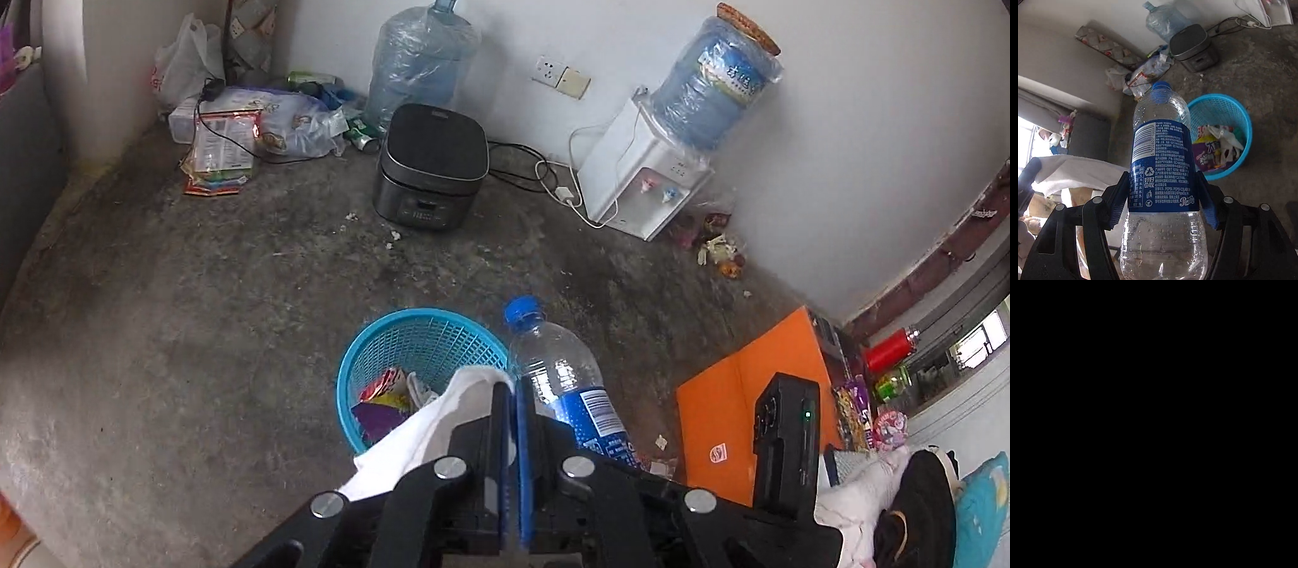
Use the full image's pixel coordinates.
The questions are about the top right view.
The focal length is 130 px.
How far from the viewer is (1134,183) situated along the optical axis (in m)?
0.093

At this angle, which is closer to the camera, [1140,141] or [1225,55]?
[1140,141]

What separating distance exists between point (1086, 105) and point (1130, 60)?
0.612 metres

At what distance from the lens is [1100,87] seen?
1143 millimetres

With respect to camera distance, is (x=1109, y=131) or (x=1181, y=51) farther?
(x=1109, y=131)

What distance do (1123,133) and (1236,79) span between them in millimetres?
907

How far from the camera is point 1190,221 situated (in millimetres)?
72

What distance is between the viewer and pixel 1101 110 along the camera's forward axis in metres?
1.208

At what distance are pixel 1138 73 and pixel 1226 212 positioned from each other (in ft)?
3.646

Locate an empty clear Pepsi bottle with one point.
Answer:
(1161, 155)

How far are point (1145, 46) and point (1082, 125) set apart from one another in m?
0.970

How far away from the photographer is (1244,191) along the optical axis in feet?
1.262

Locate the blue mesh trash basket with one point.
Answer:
(1244, 116)

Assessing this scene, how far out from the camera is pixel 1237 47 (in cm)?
52.0

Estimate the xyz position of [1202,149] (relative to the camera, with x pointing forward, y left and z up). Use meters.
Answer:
(0.439, -0.156, -0.032)

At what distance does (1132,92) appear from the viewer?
110.1 cm

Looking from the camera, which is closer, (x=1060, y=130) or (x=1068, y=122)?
(x=1068, y=122)

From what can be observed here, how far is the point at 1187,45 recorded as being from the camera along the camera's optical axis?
0.527 metres

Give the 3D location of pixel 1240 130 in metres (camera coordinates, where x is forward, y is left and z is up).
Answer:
(0.397, -0.284, 0.034)
